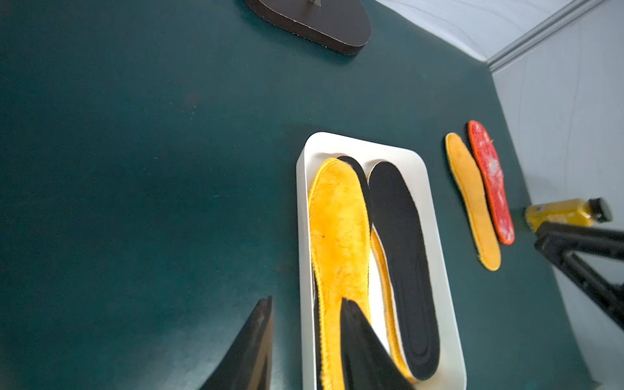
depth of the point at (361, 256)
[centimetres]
Roughly 22.4 cm from the viewpoint.
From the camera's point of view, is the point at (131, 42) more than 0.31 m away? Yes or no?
no
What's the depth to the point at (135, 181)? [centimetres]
About 18.1 cm from the camera.
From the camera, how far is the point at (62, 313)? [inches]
The camera is 5.8 in from the point at (62, 313).
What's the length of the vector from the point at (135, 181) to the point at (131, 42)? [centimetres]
~12.8 cm
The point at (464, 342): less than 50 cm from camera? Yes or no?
yes
